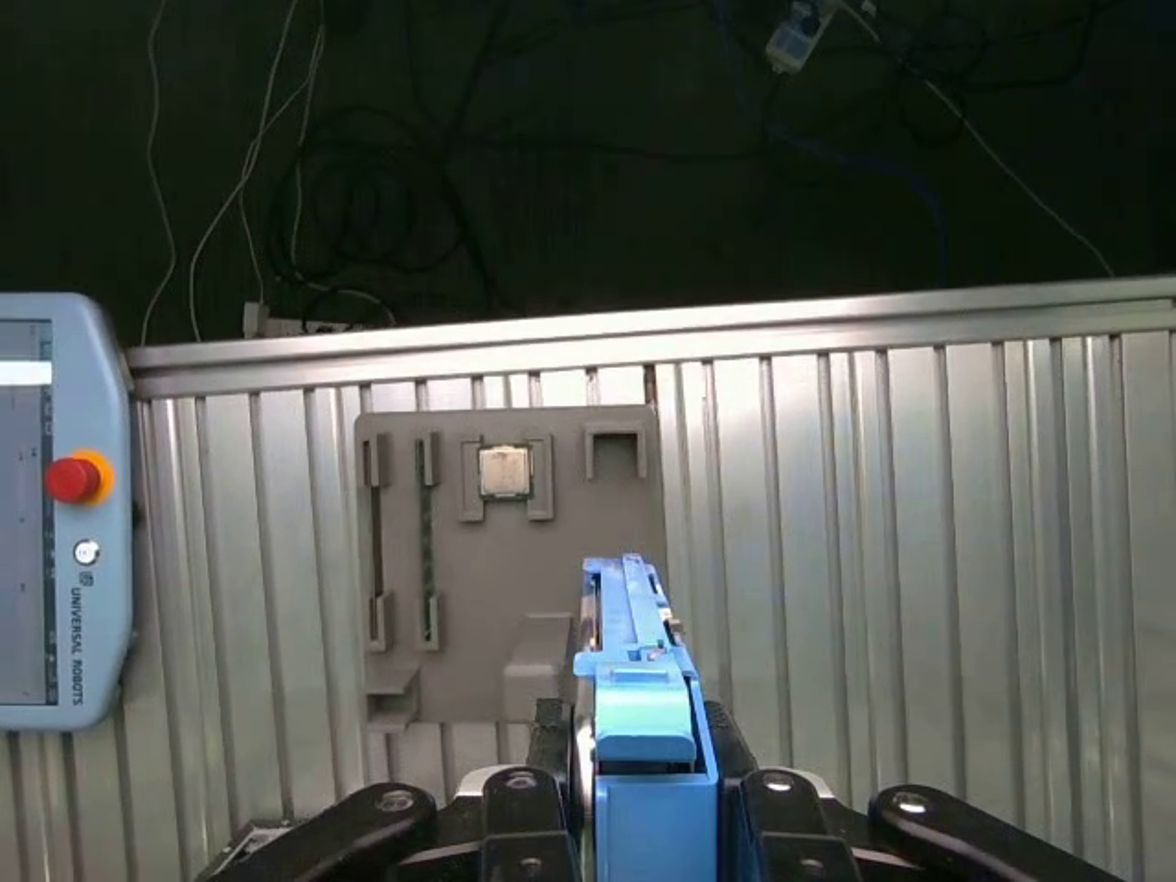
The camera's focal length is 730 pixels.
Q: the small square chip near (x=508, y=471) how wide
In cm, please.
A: 3.5
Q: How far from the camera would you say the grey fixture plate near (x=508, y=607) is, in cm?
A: 50.3
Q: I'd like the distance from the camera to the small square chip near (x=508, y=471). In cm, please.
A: 48.8
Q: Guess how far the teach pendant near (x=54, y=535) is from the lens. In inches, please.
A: 19.0
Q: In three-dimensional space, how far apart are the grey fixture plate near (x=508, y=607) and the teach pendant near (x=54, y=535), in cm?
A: 30.9
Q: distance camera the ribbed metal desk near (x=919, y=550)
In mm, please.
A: 502
